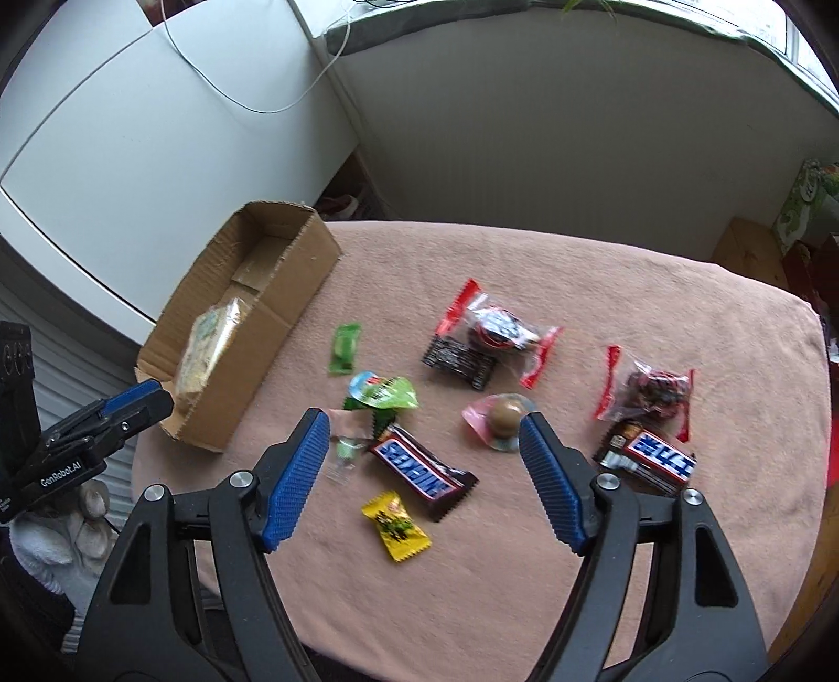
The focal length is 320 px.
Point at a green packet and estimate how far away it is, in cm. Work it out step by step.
Pixel: (344, 347)
Endpoints: (339, 375), (348, 323)
Apparent size = √((348 − 339)² + (375 − 323)²) = 53 px
Real size ≈ 4.7 cm
Distance from the camera = focal length × real size ÷ apparent size = 320 × 4.7 ÷ 53 = 28.4 cm
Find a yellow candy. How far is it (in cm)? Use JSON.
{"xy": [396, 528], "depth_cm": 18.8}
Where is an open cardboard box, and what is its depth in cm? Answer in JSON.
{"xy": [294, 273], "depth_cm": 27.7}
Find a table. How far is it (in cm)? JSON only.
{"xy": [498, 577], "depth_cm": 16.4}
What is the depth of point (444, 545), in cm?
18.4
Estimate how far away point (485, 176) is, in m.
0.706
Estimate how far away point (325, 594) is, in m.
0.180
